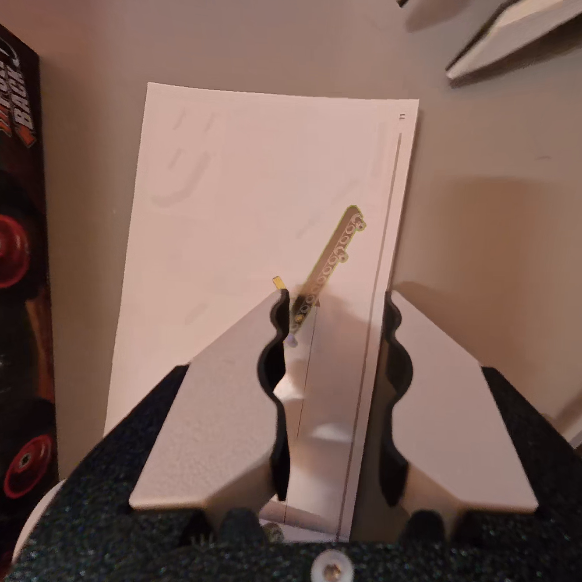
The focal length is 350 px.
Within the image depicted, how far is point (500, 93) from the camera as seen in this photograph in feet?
0.52

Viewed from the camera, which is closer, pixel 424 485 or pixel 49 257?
pixel 424 485

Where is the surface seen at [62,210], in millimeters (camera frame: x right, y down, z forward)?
(-109, -36, 196)

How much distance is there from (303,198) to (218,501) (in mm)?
137

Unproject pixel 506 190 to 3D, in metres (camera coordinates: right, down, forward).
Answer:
(0.099, -0.044, 0.154)

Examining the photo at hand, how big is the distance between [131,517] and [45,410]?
154 mm

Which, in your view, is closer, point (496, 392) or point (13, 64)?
point (496, 392)

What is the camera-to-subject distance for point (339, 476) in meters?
0.16

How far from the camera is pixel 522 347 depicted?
146 mm

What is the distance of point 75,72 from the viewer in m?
0.20

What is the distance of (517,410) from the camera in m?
0.07

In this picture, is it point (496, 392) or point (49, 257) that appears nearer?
point (496, 392)

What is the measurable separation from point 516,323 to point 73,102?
0.775 feet

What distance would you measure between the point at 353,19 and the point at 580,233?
14.2 cm

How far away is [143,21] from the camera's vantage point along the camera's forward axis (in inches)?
7.69

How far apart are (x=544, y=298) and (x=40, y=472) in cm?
25.0

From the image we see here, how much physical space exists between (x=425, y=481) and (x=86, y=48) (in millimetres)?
238

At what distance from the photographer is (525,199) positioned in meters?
0.15

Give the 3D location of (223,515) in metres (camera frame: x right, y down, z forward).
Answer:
(-0.012, 0.041, 0.062)

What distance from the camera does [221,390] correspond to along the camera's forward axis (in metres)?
0.09

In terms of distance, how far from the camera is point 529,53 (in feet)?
0.52
